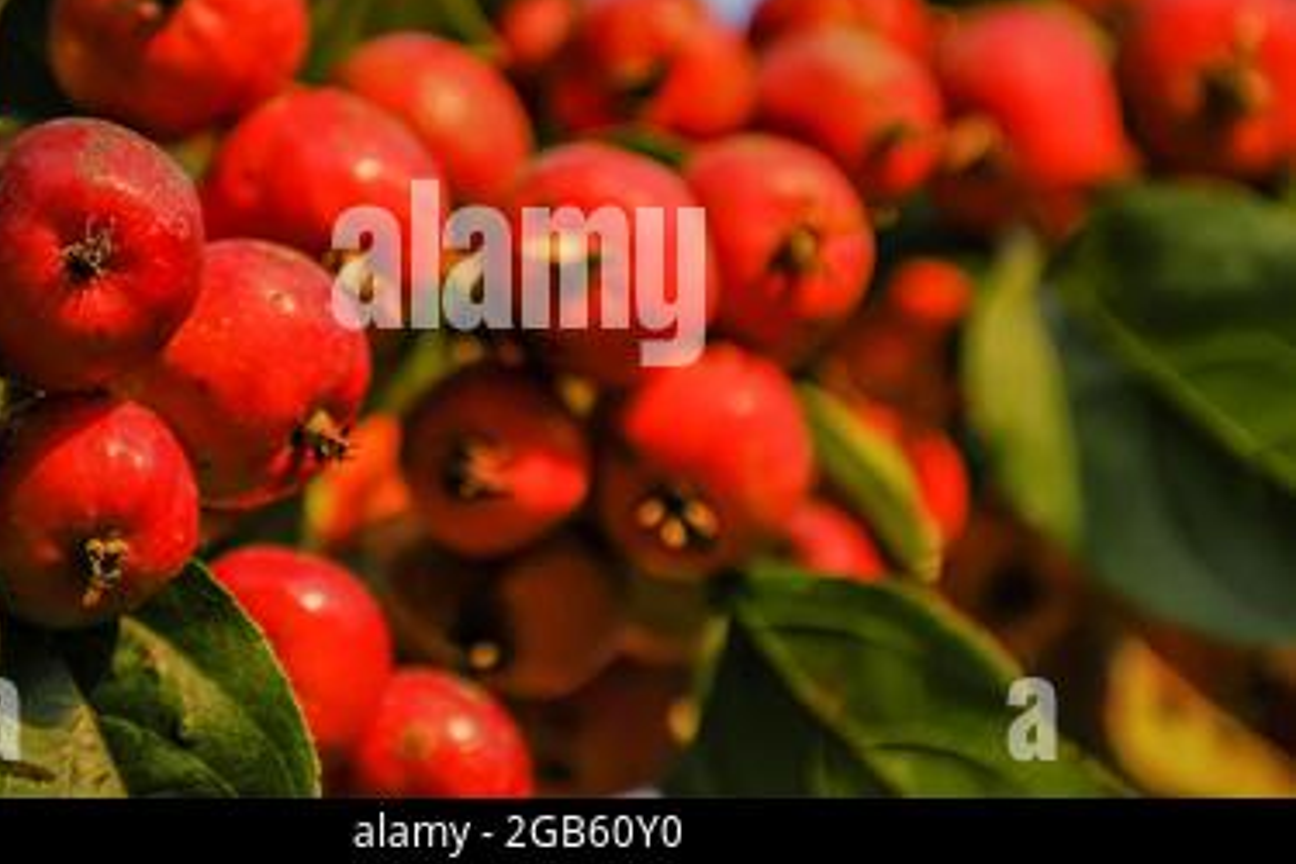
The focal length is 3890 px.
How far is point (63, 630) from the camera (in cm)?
36.9
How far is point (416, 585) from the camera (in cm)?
42.5
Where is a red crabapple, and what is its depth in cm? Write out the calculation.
Position in the image: (77, 254)
Endpoints: (32, 385), (126, 129)
Apparent span = √((126 - 32)² + (385 - 129)²) = 273 px
True span ≈ 2.4 cm
Distance from the camera = focal length × true span / apparent span = 3890 × 2.4 / 273 = 34.2 cm
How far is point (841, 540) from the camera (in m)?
0.447
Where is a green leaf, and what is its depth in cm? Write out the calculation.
Position in the image: (865, 699)
Endpoints: (717, 675), (1118, 786)
Apparent span = √((1118 - 717)² + (786 - 675)²) = 416 px
True span ≈ 4.6 cm
Distance from the camera = focal length × true span / apparent span = 3890 × 4.6 / 416 = 43.0 cm
